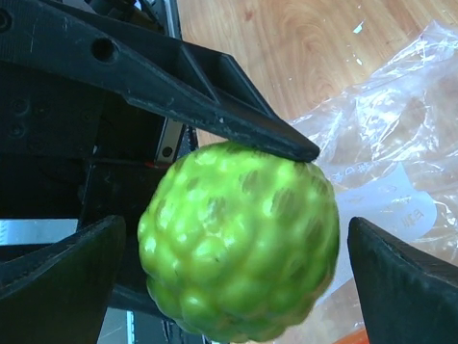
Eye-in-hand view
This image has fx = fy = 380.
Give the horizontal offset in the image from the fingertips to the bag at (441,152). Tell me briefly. About 156 mm right, I think.
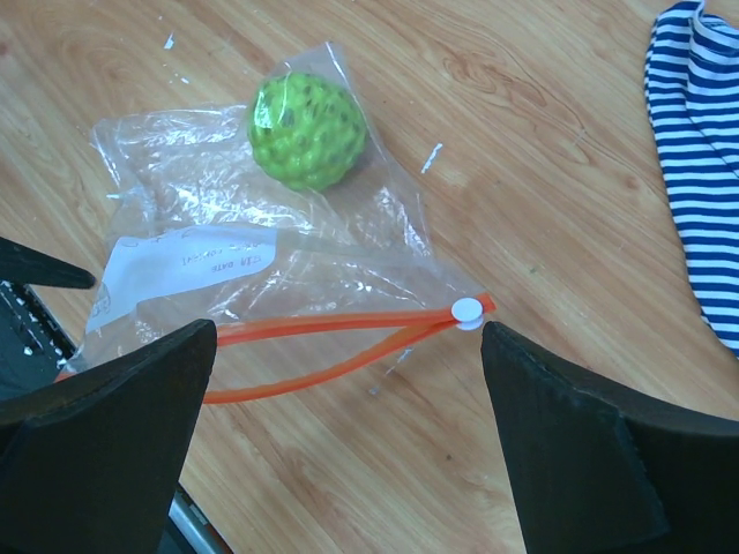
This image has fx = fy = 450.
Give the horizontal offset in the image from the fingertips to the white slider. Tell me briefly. About 59 mm right, I think.
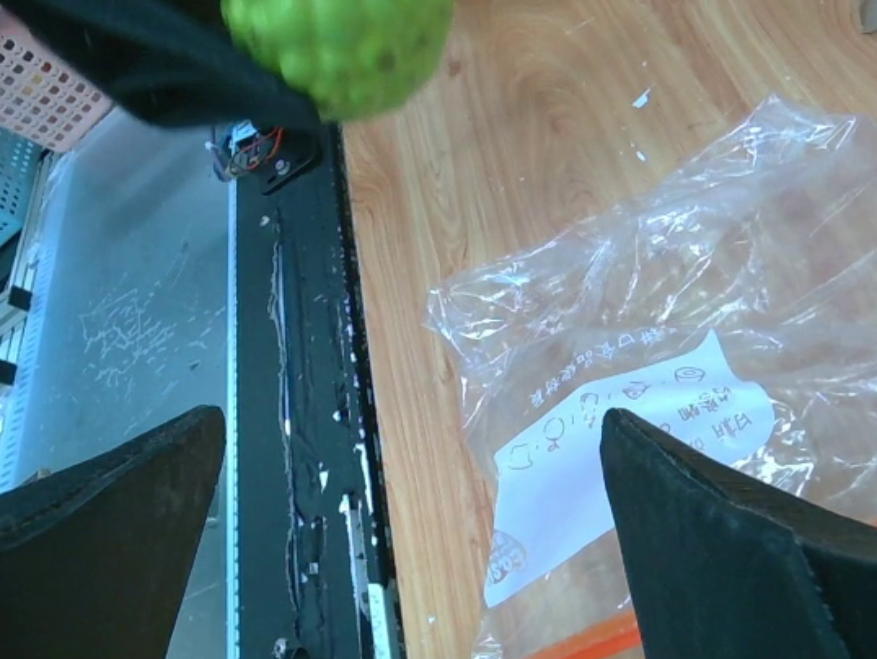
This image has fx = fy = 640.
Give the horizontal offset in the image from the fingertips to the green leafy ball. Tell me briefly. About 18 mm left, I think.
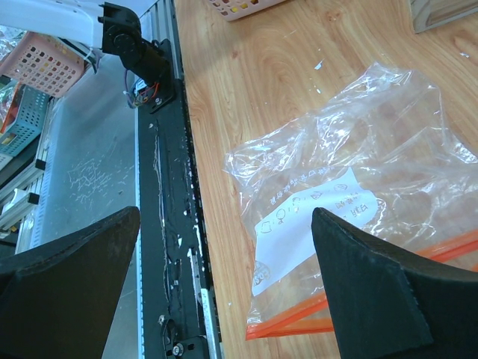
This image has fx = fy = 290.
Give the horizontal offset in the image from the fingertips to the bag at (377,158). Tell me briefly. About 154 mm right, I think.
